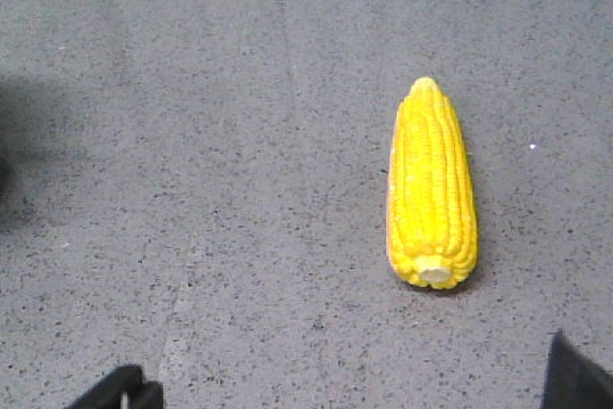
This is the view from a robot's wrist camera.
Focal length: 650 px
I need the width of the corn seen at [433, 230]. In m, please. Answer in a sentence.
It's about 0.047 metres across.

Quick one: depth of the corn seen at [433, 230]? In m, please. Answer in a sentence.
It's about 0.355 metres away.

